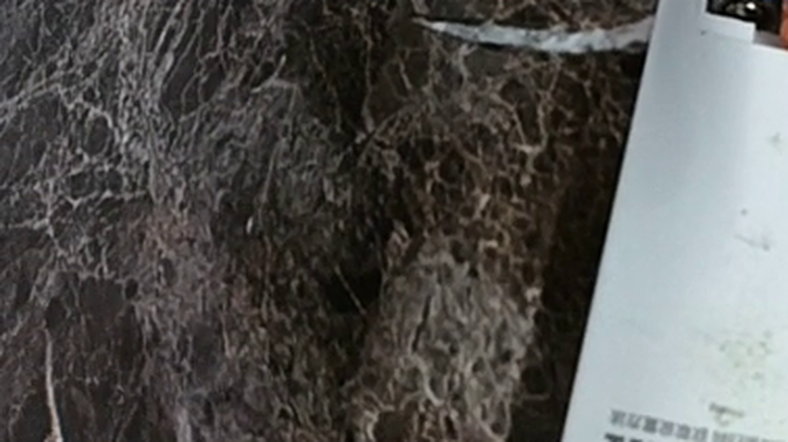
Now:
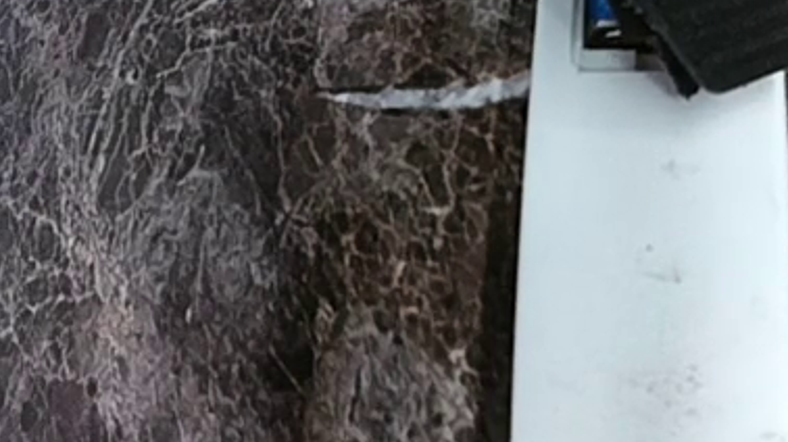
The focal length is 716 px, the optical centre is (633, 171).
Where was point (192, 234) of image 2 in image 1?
[263, 143]
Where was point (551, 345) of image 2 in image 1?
[654, 286]
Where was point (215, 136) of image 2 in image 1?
[299, 48]
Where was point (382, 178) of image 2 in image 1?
[474, 110]
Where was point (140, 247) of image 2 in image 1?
[204, 150]
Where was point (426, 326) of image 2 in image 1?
[504, 261]
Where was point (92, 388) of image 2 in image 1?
[132, 290]
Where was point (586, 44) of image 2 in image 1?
[709, 9]
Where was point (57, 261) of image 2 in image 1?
[108, 156]
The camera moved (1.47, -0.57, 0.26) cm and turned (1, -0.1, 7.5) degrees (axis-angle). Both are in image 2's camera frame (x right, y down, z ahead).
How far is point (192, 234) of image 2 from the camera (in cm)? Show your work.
Match in image 1: (263, 143)
Lens distortion: too large to triangulate
Depth ≈ 11.2 cm
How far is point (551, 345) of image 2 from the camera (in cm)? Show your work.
Match in image 1: (654, 286)
Lens distortion: small
Without the rotation = (654, 286) rotated by (-1, 0.1, -7.5) degrees = (671, 295)
Parallax in x = 671 - 551 = 120 px
Pixels from centre = 671 - 633 = 38 px
Depth = (focal length · move right - pixels from centre · move ahead) / parallax = (716 · 1.47 - 38 · 0.26) / 120 = (1052.52 - 9.88) / 120 = 1042.64 / 120 = 8.7 cm
